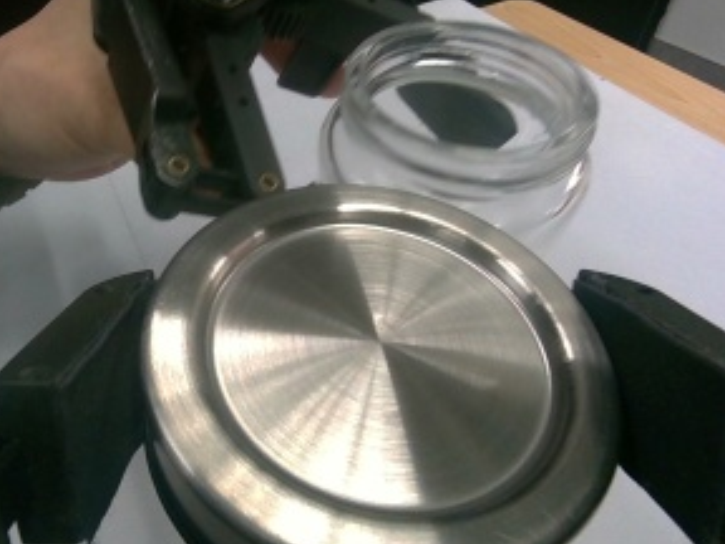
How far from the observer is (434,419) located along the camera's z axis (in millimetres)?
75

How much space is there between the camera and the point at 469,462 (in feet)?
0.24

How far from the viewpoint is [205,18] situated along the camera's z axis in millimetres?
140

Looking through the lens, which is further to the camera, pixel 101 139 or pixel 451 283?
pixel 101 139

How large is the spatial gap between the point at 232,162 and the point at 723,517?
0.12 metres

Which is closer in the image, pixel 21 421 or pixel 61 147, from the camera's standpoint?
pixel 21 421

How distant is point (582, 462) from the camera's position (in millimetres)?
75

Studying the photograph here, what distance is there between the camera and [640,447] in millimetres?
83

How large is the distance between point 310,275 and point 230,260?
0.042 feet

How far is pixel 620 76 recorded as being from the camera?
504 mm

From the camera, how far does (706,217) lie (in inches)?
13.98

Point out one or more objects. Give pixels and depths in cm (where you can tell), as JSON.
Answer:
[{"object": "round brushed-metal lid", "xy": [381, 368], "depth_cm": 7.9}, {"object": "jar", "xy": [466, 109]}]

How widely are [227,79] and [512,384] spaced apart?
0.11 m

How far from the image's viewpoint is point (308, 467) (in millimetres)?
68

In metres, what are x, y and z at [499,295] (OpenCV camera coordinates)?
(0.022, 0.004, 0.090)

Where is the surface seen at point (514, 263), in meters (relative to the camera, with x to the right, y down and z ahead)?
(0.025, -0.001, 0.094)

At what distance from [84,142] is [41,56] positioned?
0.096 feet

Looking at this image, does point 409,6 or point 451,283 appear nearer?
point 451,283
